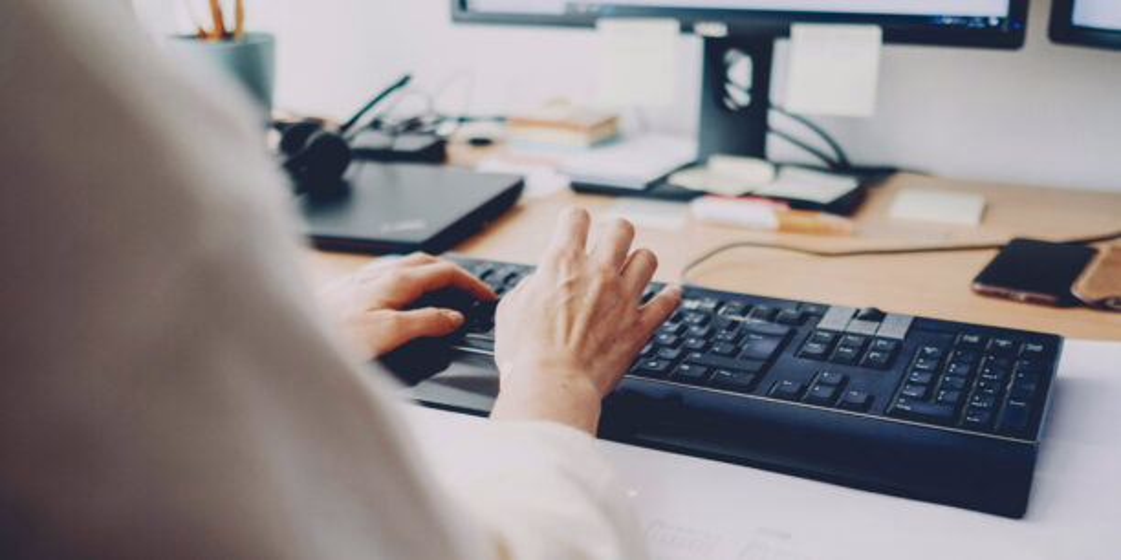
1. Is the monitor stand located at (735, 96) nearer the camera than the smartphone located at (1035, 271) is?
No.
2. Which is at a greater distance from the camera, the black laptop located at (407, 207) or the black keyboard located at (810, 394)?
The black laptop is further.
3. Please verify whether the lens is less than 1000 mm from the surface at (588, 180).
No.
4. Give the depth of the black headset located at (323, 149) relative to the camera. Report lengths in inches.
60.3 in, roughly.
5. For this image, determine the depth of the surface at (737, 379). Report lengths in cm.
Roughly 110.0 cm from the viewpoint.
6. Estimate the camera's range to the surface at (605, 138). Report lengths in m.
It's about 1.714 m away.
